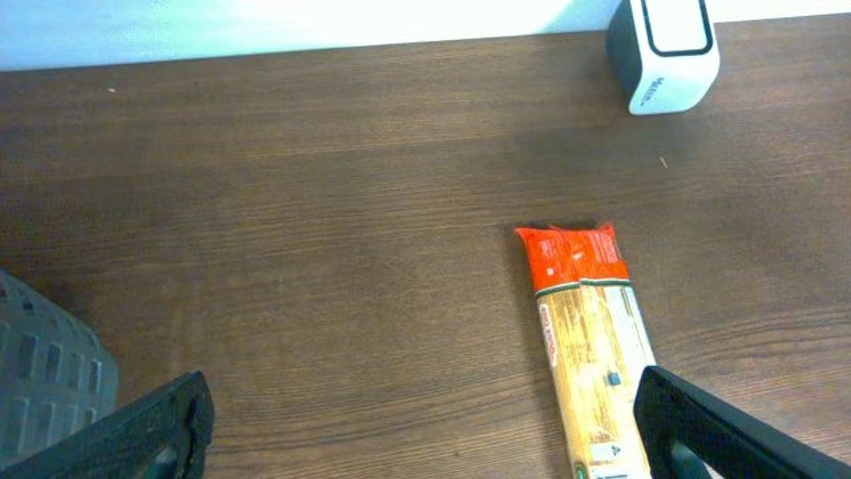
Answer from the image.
forward gripper travel left to the grey basket @ (57, 366): 13 cm
the grey basket @ (57, 366) lateral displacement from the gripper axis: 22 cm left
